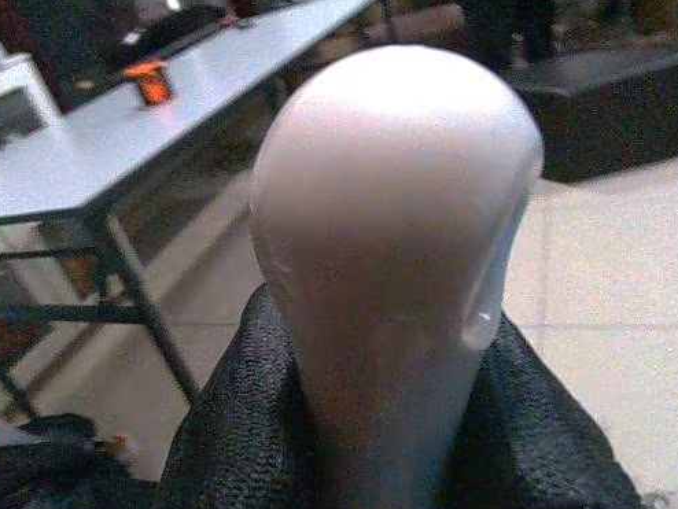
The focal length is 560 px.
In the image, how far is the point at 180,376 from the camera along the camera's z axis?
871mm

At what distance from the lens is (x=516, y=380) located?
2.62 inches

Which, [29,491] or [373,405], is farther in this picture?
[29,491]

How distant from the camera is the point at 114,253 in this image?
754 mm

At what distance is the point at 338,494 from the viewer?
6.8cm

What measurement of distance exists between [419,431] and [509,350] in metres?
0.018

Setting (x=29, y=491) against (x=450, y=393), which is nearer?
(x=450, y=393)

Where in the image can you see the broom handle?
[391,206]

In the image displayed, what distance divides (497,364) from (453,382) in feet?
0.037

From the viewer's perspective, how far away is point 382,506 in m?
0.068

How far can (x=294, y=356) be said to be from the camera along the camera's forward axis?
63 mm

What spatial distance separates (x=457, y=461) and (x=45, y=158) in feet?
3.493

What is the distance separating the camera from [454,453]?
0.071 m

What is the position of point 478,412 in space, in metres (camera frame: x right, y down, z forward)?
(0.017, 0.019, 0.067)

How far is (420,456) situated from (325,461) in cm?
1.1

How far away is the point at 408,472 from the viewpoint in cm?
6.5

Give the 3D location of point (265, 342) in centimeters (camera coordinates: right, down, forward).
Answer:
(-0.9, 1.1, 6.9)
